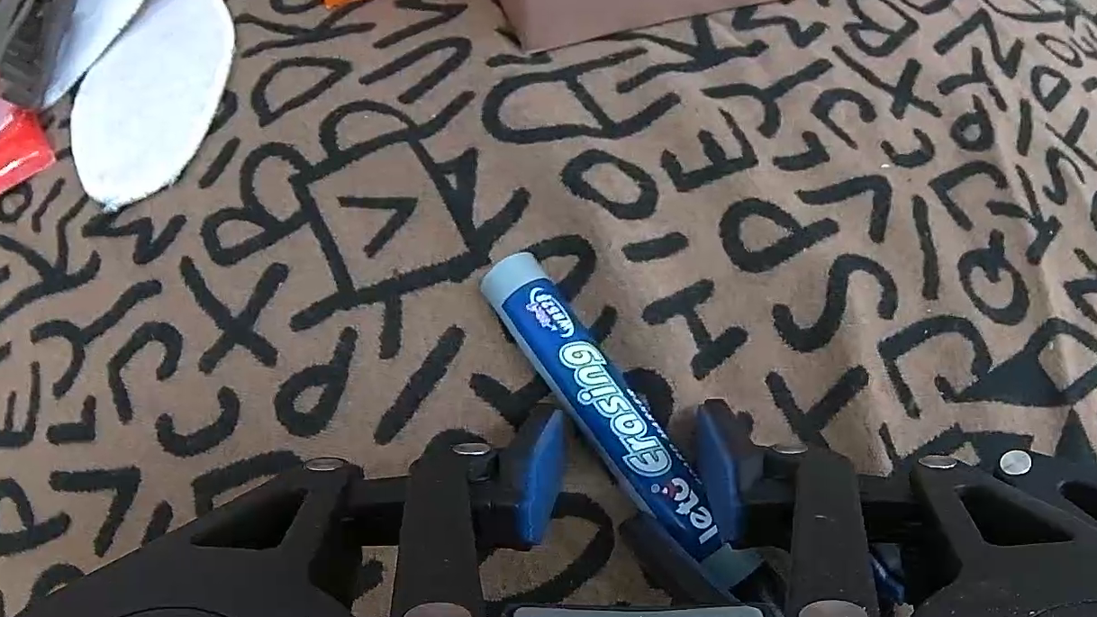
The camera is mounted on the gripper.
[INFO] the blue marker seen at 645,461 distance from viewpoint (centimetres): 14
